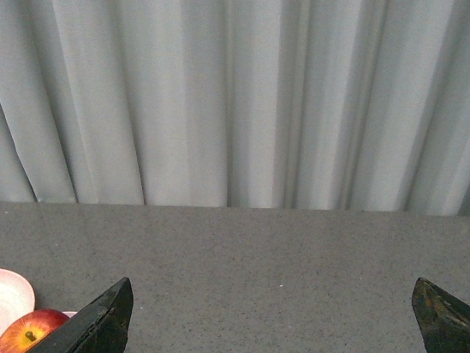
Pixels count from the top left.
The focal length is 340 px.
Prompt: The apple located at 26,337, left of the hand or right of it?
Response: left

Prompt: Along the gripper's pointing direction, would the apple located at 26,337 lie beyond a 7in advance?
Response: nope

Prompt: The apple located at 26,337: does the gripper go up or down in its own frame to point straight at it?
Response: down

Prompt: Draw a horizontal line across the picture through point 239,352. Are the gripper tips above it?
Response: yep

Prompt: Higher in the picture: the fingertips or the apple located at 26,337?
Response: the fingertips

